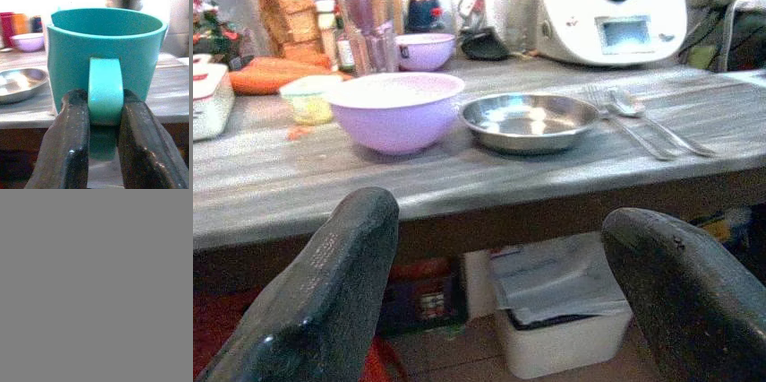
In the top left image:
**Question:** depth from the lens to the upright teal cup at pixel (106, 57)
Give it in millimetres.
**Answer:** 90 millimetres, roughly.

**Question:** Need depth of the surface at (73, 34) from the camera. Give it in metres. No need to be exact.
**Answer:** Maybe 0.09 metres.

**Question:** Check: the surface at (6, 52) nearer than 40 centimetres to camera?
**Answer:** no

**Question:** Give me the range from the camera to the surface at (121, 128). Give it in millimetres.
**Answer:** Close to 74 millimetres.

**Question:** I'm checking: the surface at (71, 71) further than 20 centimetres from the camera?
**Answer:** no

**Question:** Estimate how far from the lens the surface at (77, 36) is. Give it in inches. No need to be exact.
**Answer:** It's roughly 3 inches from the lens.

